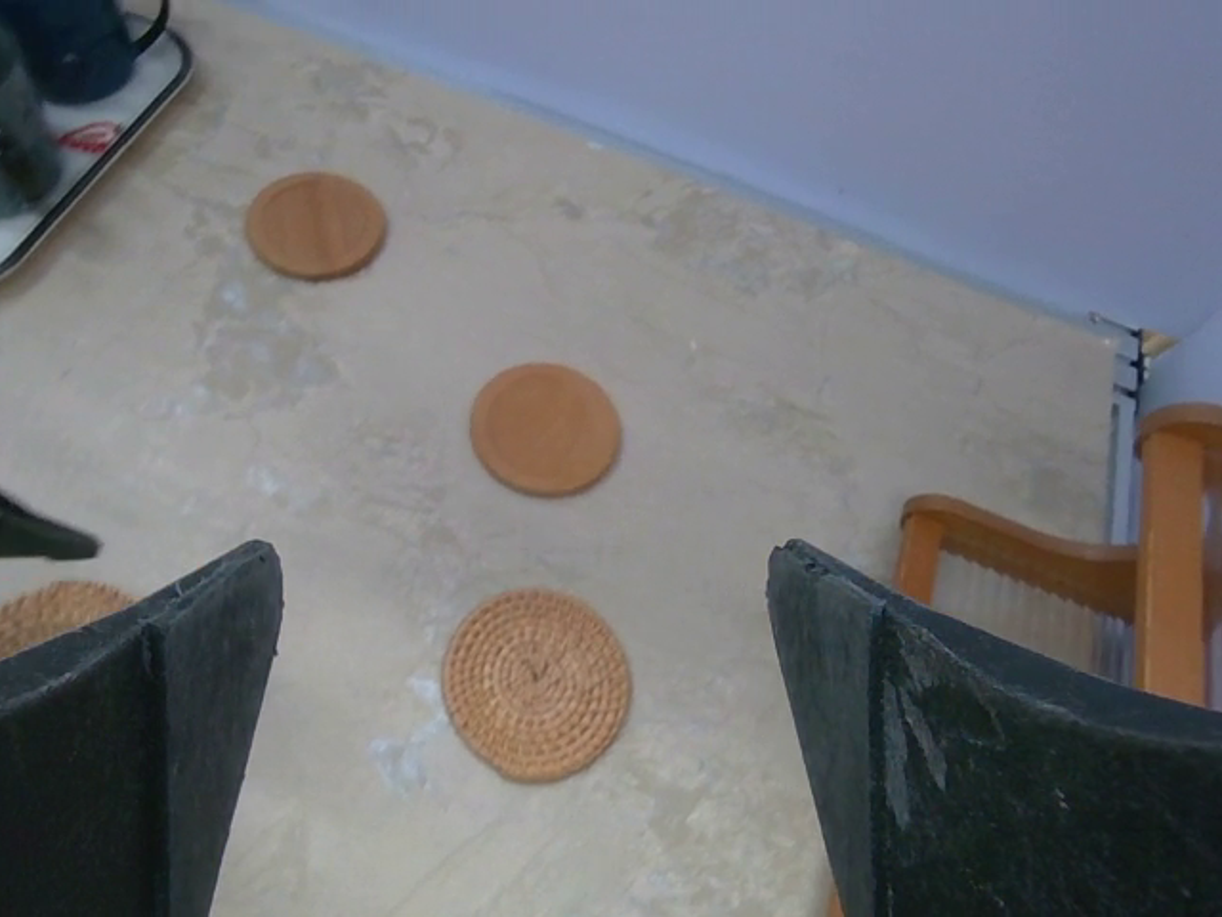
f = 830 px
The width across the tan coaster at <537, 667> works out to 0.099 m.
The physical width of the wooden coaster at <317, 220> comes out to 0.091 m.
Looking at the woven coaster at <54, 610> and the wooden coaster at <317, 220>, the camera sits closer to the woven coaster.
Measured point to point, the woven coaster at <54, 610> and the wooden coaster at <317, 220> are 0.289 m apart.
